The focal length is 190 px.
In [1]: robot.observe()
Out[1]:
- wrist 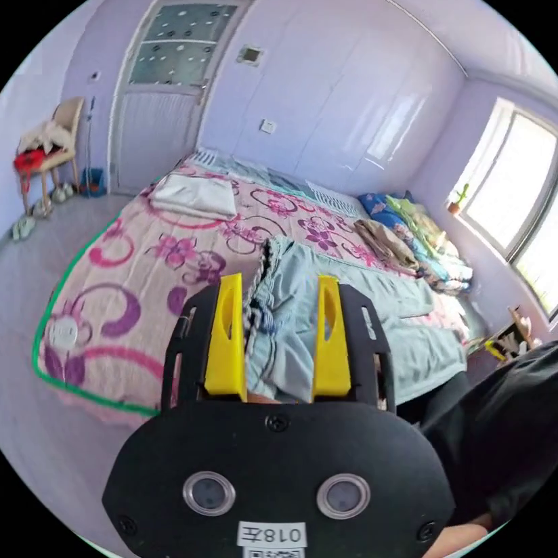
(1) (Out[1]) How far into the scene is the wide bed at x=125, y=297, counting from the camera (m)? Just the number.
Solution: 0.45
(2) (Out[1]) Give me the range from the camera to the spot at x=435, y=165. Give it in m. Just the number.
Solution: 2.08
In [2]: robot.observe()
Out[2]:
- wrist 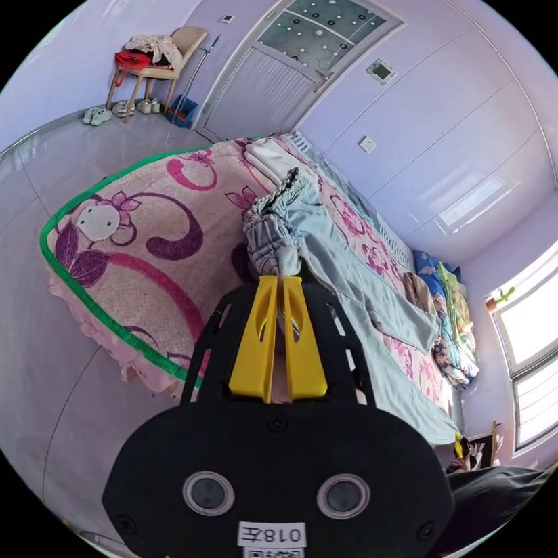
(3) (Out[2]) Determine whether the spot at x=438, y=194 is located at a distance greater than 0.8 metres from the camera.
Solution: yes
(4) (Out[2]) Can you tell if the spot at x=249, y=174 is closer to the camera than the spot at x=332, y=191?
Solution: yes
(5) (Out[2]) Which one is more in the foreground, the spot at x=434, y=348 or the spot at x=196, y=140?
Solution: spot at x=434, y=348
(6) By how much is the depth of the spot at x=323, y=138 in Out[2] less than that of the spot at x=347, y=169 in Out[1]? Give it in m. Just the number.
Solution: 0.43
